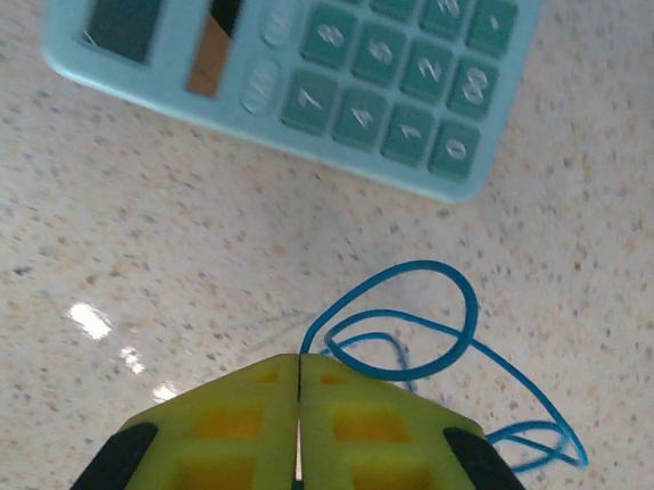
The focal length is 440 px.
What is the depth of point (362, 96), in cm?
14.1
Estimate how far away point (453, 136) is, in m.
0.146
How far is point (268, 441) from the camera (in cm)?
6.0
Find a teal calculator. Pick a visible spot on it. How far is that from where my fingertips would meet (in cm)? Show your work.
Where the fingertips would meet: pixel (298, 379), depth ≈ 9.3 cm
Teal calculator: pixel (369, 60), depth ≈ 14.0 cm
Ahead = object depth - fingertip depth = 14.0 - 9.3 = 4.7 cm
Right of the fingertips ≈ 2.3 cm
Down from the fingertips ≈ -8.4 cm
Straight-line distance = √(ahead² + right² + down²) = √(4.7² + 2.3² + (-8.4)²) = 9.9 cm
